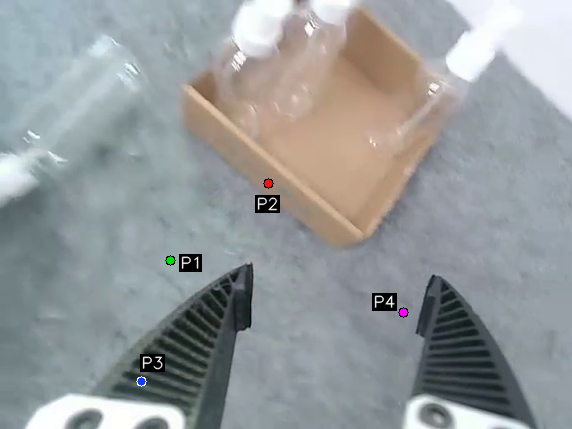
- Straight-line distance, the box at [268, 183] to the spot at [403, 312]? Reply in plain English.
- A straight line from the box at [268, 183] to the spot at [403, 312] would be 148 millimetres long.
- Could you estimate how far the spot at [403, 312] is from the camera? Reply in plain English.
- From the viewpoint of this photo, the spot at [403, 312] is 321 millimetres away.
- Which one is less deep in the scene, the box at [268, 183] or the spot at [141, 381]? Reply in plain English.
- Out of the box at [268, 183] and the spot at [141, 381], closest to the camera is the spot at [141, 381].
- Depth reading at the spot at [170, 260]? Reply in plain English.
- From the viewpoint of this photo, the spot at [170, 260] is 288 millimetres away.
